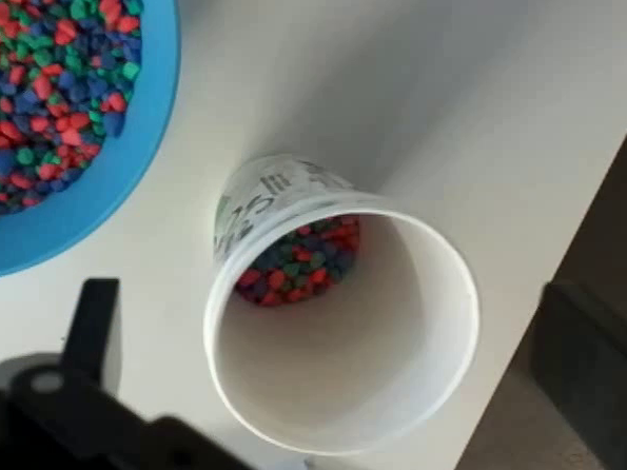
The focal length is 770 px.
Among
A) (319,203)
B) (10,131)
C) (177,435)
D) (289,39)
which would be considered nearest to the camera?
(177,435)

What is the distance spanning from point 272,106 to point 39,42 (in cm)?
10.9

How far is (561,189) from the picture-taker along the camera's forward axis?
395 mm

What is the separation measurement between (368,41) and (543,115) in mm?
91

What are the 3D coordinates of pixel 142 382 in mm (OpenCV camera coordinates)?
(-86, 74, 381)

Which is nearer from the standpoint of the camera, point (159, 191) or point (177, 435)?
point (177, 435)

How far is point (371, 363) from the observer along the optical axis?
1.018 ft

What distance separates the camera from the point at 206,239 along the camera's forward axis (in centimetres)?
36.3

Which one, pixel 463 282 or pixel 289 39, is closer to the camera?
pixel 463 282

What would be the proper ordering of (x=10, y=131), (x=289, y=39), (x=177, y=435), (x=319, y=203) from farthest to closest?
1. (x=289, y=39)
2. (x=10, y=131)
3. (x=319, y=203)
4. (x=177, y=435)

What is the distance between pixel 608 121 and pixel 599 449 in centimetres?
27.2

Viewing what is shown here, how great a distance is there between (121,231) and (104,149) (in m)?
0.060

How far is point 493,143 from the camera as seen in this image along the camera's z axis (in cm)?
38.0

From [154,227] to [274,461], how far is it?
0.147 meters

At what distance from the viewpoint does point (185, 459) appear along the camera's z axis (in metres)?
0.089

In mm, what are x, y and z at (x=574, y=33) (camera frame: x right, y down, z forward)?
(114, -91, 371)

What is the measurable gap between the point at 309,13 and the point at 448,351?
0.157 meters

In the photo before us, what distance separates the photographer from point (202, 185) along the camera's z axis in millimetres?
354

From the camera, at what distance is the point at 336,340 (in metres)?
0.328

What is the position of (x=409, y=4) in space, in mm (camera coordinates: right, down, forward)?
(41, -101, 350)

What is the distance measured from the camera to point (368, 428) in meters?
0.289

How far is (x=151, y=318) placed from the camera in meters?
0.371

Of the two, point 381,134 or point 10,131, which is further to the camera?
point 381,134
